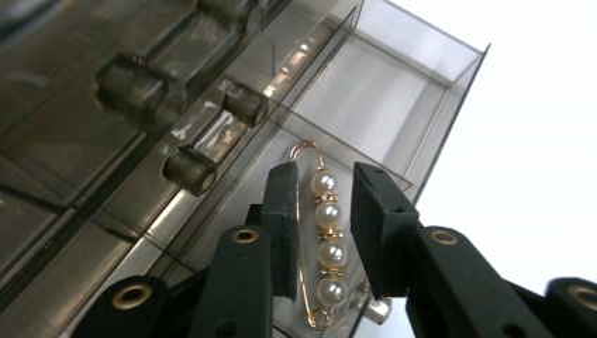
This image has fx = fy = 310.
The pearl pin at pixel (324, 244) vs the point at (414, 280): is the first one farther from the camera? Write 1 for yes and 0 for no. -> 1
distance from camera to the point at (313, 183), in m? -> Somewhere near 0.122 m.
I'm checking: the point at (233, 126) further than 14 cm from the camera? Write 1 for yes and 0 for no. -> 0
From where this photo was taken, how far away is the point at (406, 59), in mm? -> I'd say 169 mm.
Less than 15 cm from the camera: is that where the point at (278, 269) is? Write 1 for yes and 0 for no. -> 1
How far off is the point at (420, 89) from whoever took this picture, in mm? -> Depth: 164 mm.
